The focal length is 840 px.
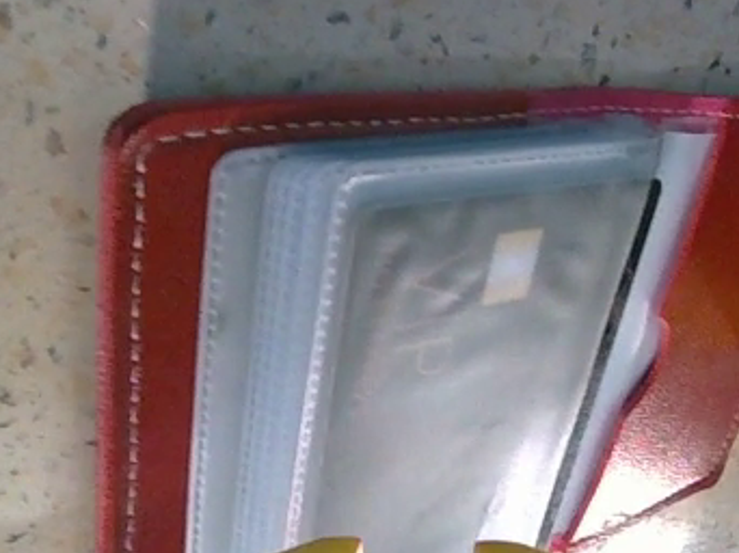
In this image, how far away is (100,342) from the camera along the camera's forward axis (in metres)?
0.100

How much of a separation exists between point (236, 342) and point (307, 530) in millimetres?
32

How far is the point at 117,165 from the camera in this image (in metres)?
0.089

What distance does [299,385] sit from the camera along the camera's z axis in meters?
0.105

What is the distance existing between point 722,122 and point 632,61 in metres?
0.022

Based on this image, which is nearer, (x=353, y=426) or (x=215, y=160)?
(x=215, y=160)

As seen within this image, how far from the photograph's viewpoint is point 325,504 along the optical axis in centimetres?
11.8

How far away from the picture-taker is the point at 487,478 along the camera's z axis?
0.138 meters

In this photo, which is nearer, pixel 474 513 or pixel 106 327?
pixel 106 327

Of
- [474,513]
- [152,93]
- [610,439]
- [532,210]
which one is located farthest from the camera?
[610,439]

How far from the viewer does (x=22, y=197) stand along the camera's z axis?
3.51 inches

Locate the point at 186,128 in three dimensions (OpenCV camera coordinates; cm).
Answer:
(-1.9, -1.6, 9.1)

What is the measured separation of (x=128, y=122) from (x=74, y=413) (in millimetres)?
39

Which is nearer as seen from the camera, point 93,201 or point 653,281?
point 93,201

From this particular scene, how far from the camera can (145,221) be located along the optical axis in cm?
9.2

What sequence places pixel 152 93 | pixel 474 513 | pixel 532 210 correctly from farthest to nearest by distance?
pixel 474 513 → pixel 532 210 → pixel 152 93

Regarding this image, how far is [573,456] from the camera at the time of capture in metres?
0.158

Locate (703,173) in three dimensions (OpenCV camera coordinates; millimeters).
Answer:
(57, -17, 141)

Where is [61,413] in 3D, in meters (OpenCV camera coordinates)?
(-0.038, 0.017, 0.105)

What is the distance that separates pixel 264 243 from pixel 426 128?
0.026 meters

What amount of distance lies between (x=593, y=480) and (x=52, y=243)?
0.406ft

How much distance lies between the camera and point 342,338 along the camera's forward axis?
0.342ft
